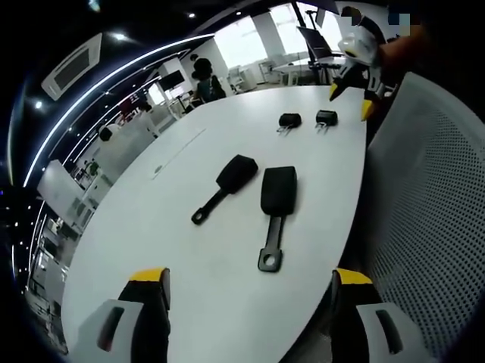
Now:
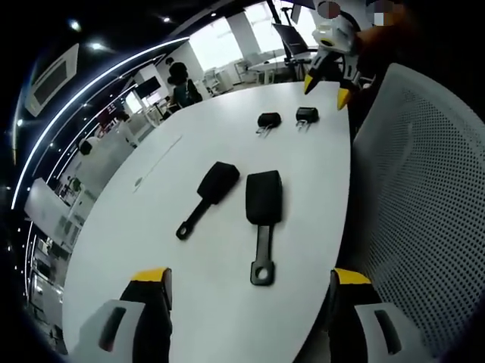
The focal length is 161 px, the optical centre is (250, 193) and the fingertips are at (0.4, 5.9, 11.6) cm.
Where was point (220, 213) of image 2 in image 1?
[236, 202]
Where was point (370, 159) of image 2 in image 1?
[384, 164]
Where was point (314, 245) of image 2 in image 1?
[322, 238]
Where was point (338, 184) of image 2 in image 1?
[350, 183]
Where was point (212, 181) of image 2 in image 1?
[231, 172]
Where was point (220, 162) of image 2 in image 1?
[240, 156]
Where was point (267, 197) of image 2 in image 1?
[282, 191]
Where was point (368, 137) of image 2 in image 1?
[383, 143]
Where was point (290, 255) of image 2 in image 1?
[298, 245]
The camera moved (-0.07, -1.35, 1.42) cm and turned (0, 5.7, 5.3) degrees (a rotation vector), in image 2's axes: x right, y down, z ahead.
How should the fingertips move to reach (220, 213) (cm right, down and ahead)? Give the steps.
Same point in image 1: (236, 202)
Lens distortion: small
Corrected for the turn = (236, 202) rotated by (0, -5.7, -5.3) degrees = (221, 204)
Shift in y = 204 − 213 = -9 px, too small to triangulate
Estimated depth ≈ 25.8 cm
Right of the camera = (x − centre x) × depth ÷ focal length = (220 − 250) × 25.8 ÷ 161 = -4.8 cm
Down from the camera = (y − centre y) × depth ÷ focal length = (213 − 193) × 25.8 ÷ 161 = 3.2 cm
Offset = (right, down, depth) − fingertips = (-4.8, 3.2, 25.8) − (0.4, 5.9, 11.6) = (-5.2, -2.7, 14.2) cm
Between the fingers? no
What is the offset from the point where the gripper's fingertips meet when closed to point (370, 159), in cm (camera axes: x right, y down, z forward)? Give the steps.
Same point in image 1: (384, 164)
Lens distortion: too large to triangulate
Estimated depth ≈ 19.1 cm
Right of the camera ≈ 18.4 cm
Down from the camera ≈ -5.2 cm
Offset = (right, down, depth) − fingertips = (18.4, -5.2, 19.1) − (0.4, 5.9, 11.6) = (18.0, -11.1, 7.5) cm
Between the fingers? no
